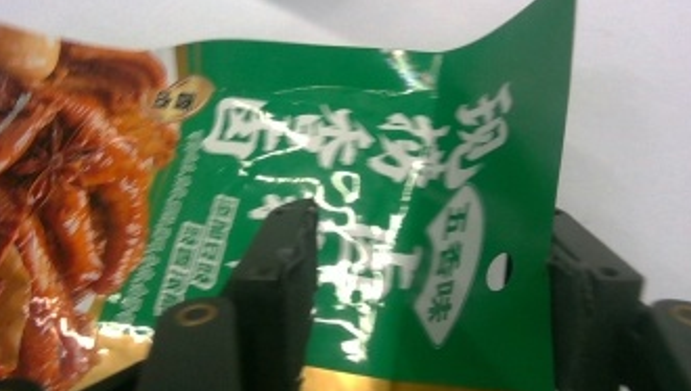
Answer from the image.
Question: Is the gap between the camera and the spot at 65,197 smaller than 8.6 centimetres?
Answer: Nope

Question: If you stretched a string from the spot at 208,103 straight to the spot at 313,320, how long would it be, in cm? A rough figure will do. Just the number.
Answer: 8

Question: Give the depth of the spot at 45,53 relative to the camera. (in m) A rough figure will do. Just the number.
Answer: 0.18

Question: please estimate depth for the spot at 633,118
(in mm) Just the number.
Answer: 149

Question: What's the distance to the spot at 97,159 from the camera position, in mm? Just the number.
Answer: 151

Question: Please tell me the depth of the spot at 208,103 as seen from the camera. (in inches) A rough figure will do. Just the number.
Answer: 6

